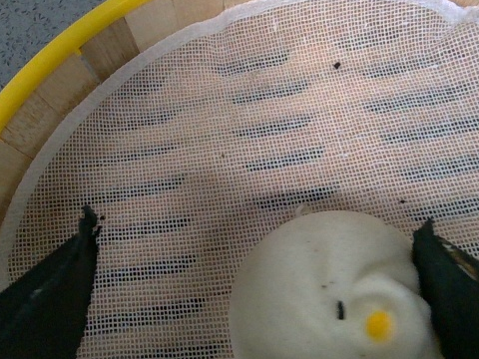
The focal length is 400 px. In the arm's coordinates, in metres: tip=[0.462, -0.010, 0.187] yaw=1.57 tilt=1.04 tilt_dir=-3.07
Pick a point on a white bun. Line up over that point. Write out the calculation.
White bun: pixel (345, 304)
Going straight down, the gripper lands at: (249, 243)
Error right in the image ~ 0.020 m
Error up in the image ~ -0.016 m
Image right, in the arm's axes = (cos(yaw), sin(yaw)) = (cos(1.57), sin(1.57)) = (0.001, 1.000)
Image up, in the arm's axes = (-sin(yaw), cos(yaw)) = (-1.000, 0.001)
Move = error right * image right + error up * image up = 0.020 * (0.001, 1.000) + (-0.016) * (-1.000, 0.001) = (0.016, 0.020) m
Target = tip + move = (0.462, -0.010) + (0.016, 0.020) = (0.478, 0.010) m
Distance to move = sqrt(0.016**2 + 0.020**2) = 0.026 m
Lined up before the move (within 0.02 m)? 0.026 >= 0.02, so no
